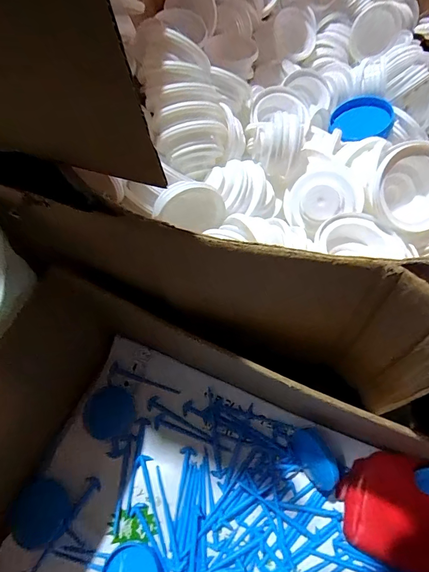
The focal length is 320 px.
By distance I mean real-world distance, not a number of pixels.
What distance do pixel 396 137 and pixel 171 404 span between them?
1.732ft

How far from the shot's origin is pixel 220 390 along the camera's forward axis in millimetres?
546

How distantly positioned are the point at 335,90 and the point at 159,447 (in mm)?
604

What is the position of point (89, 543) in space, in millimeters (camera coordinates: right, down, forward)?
(-180, 372, 468)

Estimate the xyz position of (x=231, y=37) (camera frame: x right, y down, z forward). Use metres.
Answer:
(0.025, -0.363, 0.474)

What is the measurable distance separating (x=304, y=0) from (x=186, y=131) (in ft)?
1.495

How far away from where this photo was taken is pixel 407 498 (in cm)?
44.7

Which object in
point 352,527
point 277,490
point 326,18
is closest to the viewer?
point 352,527

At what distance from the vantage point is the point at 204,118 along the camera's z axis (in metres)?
0.314

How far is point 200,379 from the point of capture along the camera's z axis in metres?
0.552

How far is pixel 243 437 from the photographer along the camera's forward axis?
52.1 cm

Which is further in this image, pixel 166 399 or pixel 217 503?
pixel 166 399

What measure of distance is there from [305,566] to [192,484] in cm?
18.5

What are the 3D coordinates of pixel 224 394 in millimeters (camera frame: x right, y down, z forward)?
(17, 182, 544)

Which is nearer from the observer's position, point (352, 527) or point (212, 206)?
point (212, 206)

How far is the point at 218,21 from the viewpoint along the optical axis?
45.8 cm

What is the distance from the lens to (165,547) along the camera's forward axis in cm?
45.9

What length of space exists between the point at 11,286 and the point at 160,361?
0.914 feet

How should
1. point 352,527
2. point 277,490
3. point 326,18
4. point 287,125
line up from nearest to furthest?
point 287,125, point 352,527, point 277,490, point 326,18

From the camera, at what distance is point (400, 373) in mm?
277

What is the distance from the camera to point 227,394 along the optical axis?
54.4 centimetres

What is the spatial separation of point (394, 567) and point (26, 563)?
503 mm

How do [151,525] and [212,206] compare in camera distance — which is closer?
[212,206]
